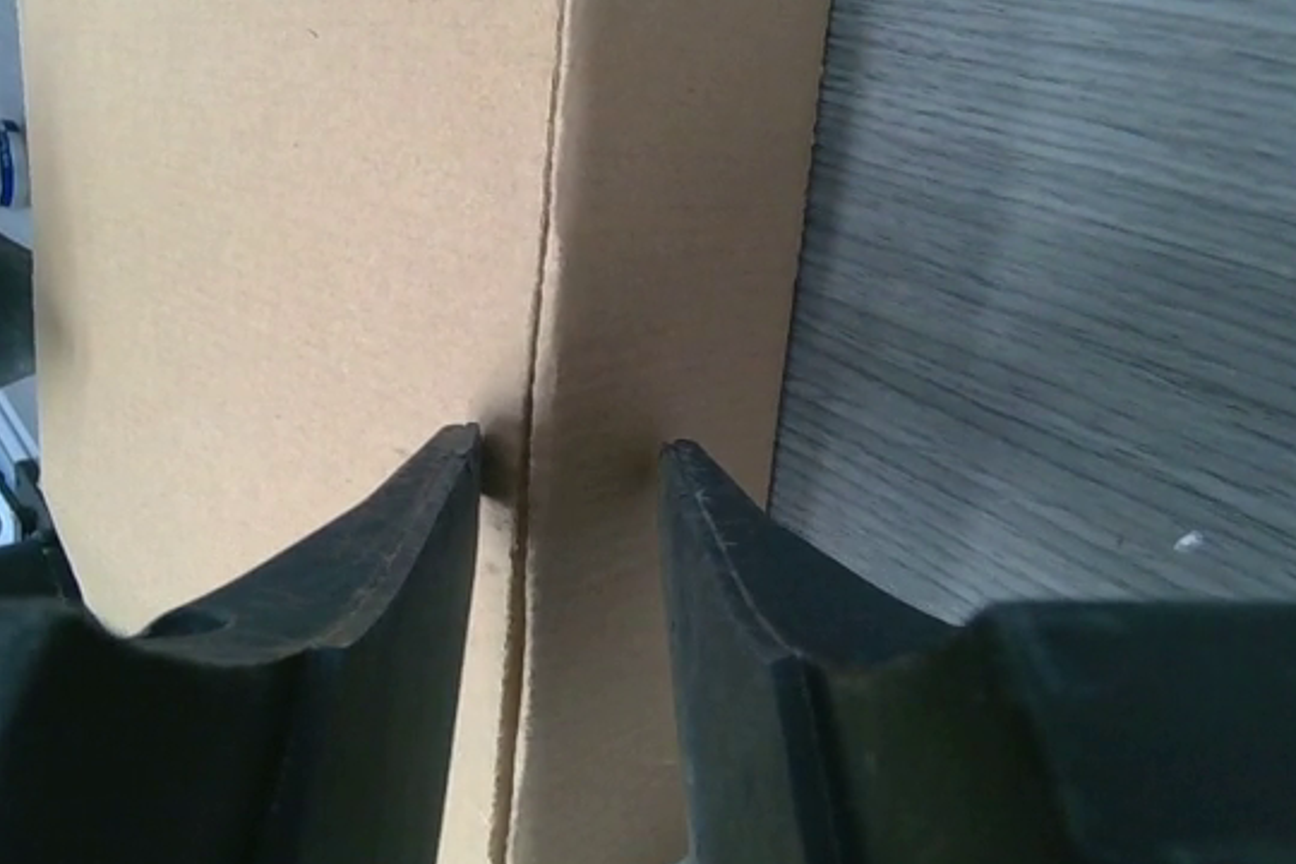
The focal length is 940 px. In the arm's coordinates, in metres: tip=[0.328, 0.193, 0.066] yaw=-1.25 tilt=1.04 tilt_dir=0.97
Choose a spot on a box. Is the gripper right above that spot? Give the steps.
Box: at (402, 159)
Where the gripper would land: (566, 450)
Gap right in the picture ≈ -0.027 m
Gap up in the picture ≈ 0.046 m
Picture right, in the arm's axes = (cos(yaw), sin(yaw)) = (cos(-1.25), sin(-1.25)) = (0.315, -0.949)
Picture up, in the arm's axes = (-sin(yaw), cos(yaw)) = (0.949, 0.315)
Move = gap right · picture right + gap up · picture up = -0.027 · (0.315, -0.949) + 0.046 · (0.949, 0.315) = (0.035, 0.040) m
New position = tip + move = (0.328, 0.193) + (0.035, 0.040) = (0.363, 0.233) m
Distance to move = √(0.035² + 0.040²) = 0.053 m
Lined up (within 0.02 m)? 0.053 ≥ 0.02, so no
